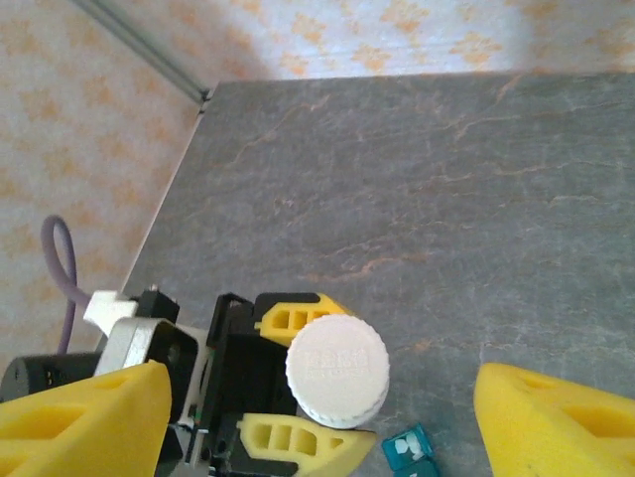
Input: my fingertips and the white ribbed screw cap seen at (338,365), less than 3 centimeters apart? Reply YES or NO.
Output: NO.
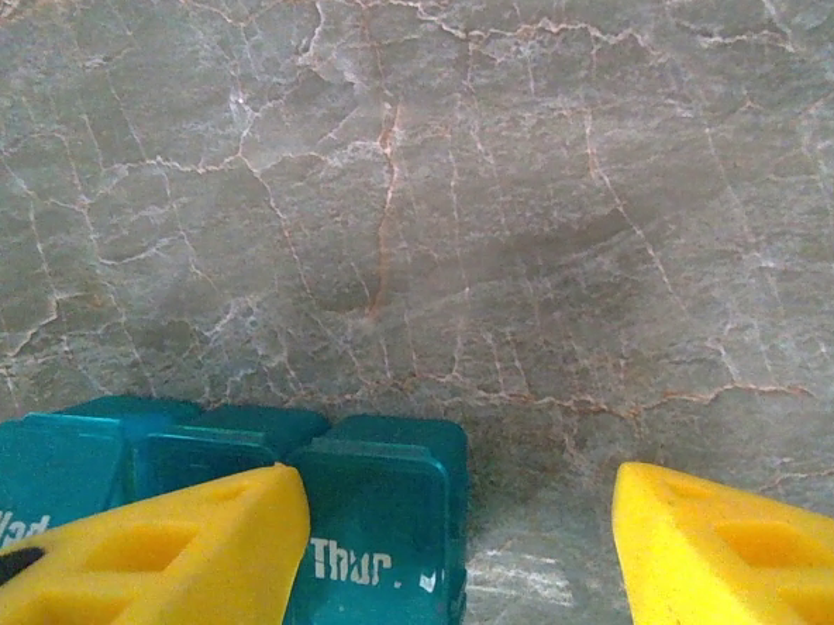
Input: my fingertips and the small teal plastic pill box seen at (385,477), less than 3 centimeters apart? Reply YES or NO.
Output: YES.
